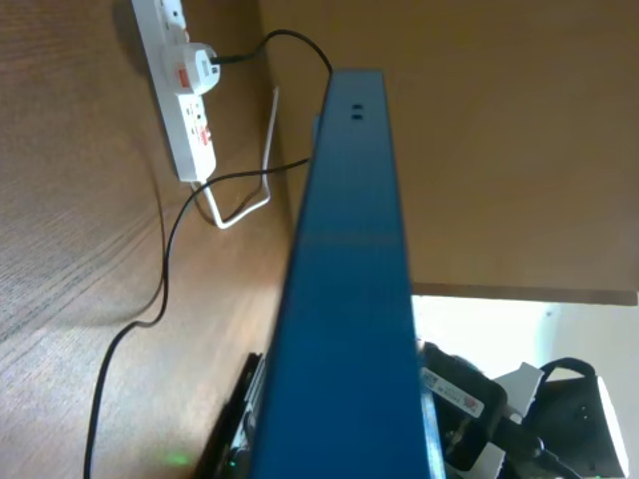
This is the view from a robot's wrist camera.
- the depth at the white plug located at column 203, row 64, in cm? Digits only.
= 46.9
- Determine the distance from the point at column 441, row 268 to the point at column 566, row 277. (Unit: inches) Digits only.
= 10.9
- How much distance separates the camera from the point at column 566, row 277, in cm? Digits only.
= 91.1
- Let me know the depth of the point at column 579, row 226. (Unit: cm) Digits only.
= 85.2
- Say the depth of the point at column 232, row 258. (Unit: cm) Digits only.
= 67.7
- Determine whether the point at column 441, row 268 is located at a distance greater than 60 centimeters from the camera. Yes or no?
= yes
